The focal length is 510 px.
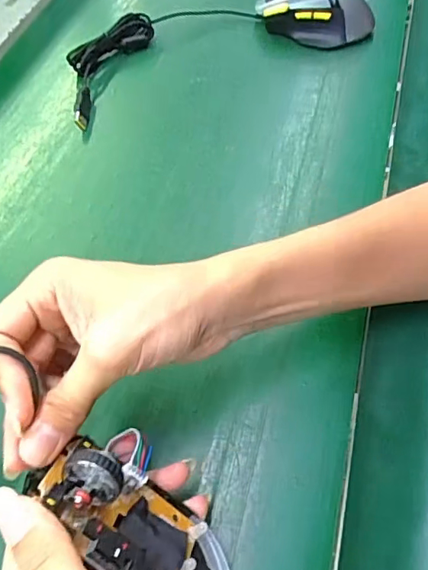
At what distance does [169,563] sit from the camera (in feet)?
0.76

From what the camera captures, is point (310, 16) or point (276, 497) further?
point (310, 16)

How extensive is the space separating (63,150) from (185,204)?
0.417ft

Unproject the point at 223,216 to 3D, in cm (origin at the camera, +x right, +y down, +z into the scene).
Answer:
(0.8, -5.5, 40.0)

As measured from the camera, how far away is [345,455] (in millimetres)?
294

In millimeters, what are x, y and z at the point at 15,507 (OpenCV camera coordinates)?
(-77, 87, 203)

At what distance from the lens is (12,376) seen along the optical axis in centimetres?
22.6

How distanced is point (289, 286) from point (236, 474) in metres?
0.11

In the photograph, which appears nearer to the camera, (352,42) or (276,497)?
(276,497)

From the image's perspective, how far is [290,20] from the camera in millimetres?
501

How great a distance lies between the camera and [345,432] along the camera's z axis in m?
0.30

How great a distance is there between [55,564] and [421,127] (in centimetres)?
41.6

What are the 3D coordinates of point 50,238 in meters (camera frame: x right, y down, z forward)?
(-0.124, -0.035, 0.392)

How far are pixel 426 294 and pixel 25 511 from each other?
254 mm

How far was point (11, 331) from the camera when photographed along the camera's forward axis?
0.24 meters

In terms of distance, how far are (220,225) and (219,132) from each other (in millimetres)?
104

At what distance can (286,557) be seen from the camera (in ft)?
0.89

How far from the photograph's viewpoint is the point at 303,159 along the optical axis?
16.72 inches

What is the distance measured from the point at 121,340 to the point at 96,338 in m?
0.01

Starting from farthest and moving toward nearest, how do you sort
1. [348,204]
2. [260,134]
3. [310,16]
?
[310,16]
[260,134]
[348,204]

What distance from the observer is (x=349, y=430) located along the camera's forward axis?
1.004 feet

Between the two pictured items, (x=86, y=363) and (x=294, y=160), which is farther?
(x=294, y=160)

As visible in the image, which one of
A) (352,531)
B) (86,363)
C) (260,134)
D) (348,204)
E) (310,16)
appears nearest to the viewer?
(86,363)
